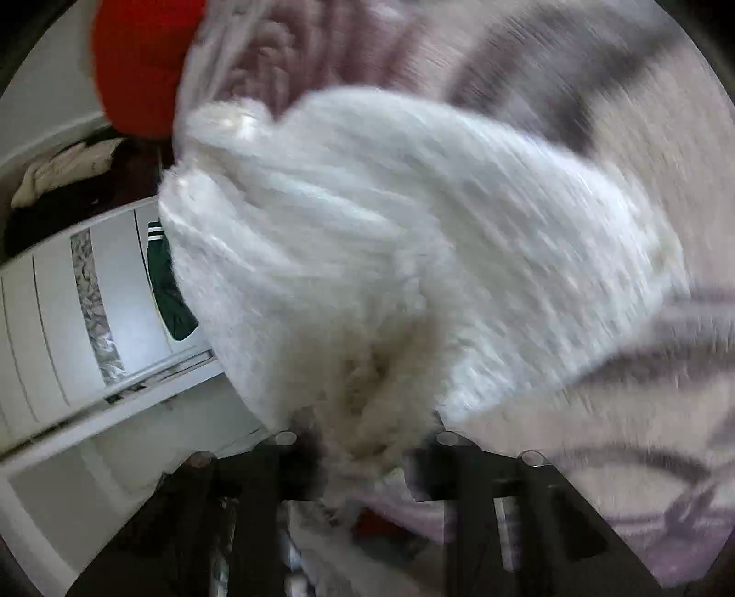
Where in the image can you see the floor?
(142, 172)

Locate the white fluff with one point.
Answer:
(391,229)

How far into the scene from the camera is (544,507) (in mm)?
47

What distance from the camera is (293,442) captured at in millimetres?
80

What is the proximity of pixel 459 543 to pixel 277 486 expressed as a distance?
0.05 meters

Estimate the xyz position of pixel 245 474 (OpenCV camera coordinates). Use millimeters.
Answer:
(-34, 44, 64)

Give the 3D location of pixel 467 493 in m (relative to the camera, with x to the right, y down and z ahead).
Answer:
(0.024, 0.043, 0.056)

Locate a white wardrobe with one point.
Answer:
[69, 312]

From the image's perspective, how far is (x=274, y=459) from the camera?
0.233ft

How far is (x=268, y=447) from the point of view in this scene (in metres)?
0.08

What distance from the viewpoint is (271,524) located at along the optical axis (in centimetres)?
4.7

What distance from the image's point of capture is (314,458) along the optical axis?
0.08 m

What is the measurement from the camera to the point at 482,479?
0.06m

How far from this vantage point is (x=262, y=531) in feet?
0.15

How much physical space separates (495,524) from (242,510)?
57mm

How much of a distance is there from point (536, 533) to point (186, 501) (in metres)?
0.09
